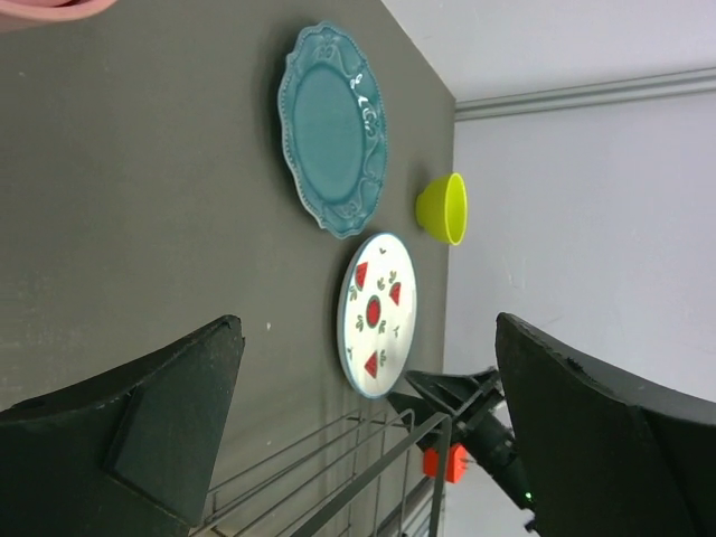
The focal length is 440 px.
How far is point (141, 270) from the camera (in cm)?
27.7
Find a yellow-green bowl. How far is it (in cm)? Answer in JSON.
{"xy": [444, 207], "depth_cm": 63.0}
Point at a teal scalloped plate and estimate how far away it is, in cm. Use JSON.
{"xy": [333, 129], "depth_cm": 45.4}
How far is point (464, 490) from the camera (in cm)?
85.6
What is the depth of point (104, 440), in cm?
7.4
